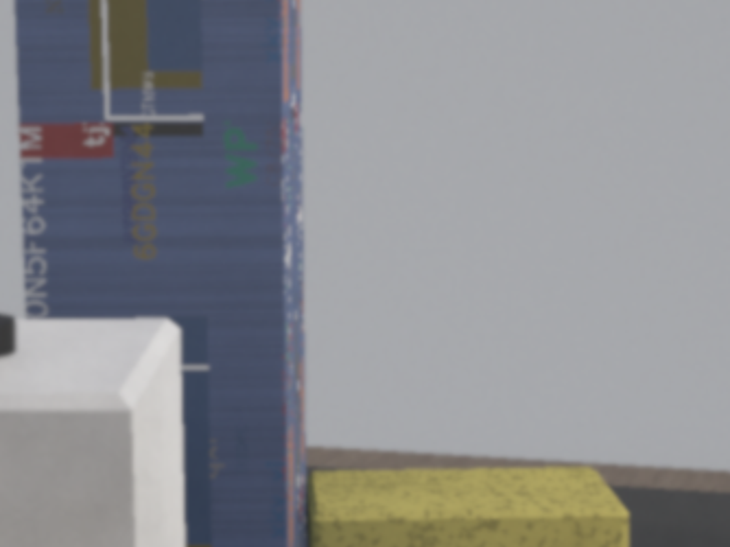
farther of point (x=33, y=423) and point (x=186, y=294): point (x=186, y=294)
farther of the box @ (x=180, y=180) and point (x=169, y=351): the box @ (x=180, y=180)
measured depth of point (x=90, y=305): 18.3 inches
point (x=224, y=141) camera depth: 18.1 inches
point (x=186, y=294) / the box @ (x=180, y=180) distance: 1.0 inches
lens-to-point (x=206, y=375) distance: 18.3 inches
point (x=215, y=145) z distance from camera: 18.1 inches
